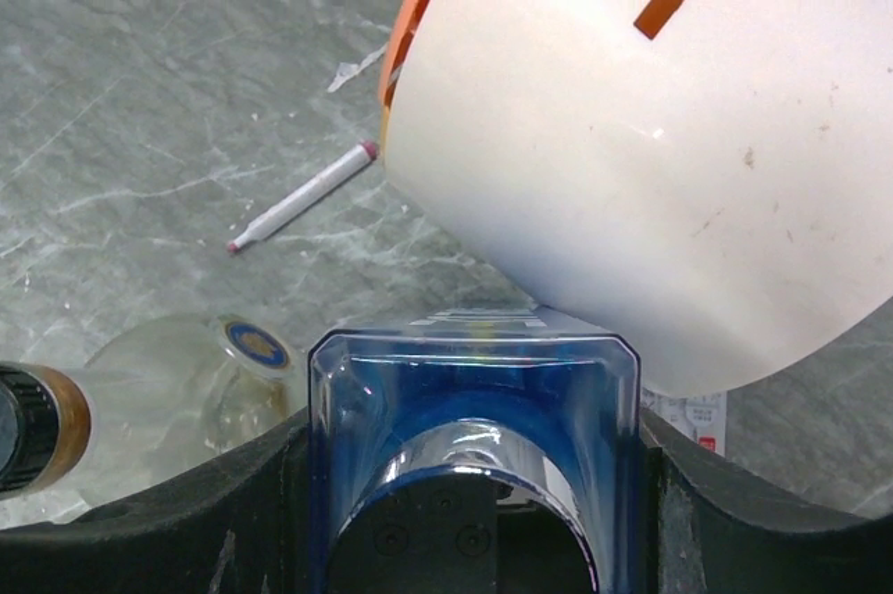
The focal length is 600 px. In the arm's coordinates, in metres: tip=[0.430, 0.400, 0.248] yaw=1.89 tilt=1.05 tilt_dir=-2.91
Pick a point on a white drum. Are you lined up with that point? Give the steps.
White drum: pixel (742, 179)
Spot straight below the gripper: (485, 405)
Offset right in the image: about 0.075 m
Offset up in the image: about 0.068 m
Image right, in the arm's axes = (cos(yaw), sin(yaw)) = (cos(1.89), sin(1.89)) = (-0.314, 0.949)
Image up, in the arm's axes = (-sin(yaw), cos(yaw)) = (-0.949, -0.314)
Move = offset right * image right + offset up * image up = 0.075 * (-0.314, 0.949) + 0.068 * (-0.949, -0.314) = (-0.088, 0.050) m
New position = tip + move = (0.430, 0.400) + (-0.088, 0.050) = (0.342, 0.450) m
Length of the move = sqrt((-0.088)^2 + 0.050^2) = 0.101 m
Lined up (within 0.02 m)? 0.101 >= 0.02, so no
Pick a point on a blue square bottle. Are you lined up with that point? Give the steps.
Blue square bottle: pixel (471, 389)
Spot straight below the gripper: (485, 405)
Offset right in the image: about -0.007 m
Offset up in the image: about 0.002 m
Image right, in the arm's axes = (cos(yaw), sin(yaw)) = (cos(1.89), sin(1.89)) = (-0.314, 0.949)
Image up, in the arm's axes = (-sin(yaw), cos(yaw)) = (-0.949, -0.314)
Move = offset right * image right + offset up * image up = -0.007 * (-0.314, 0.949) + 0.002 * (-0.949, -0.314) = (0.000, -0.007) m
New position = tip + move = (0.430, 0.400) + (0.000, -0.007) = (0.430, 0.393) m
Length of the move = sqrt(0.000^2 + (-0.007)^2) = 0.007 m
Lined up (within 0.02 m)? 0.007 < 0.02, so yes
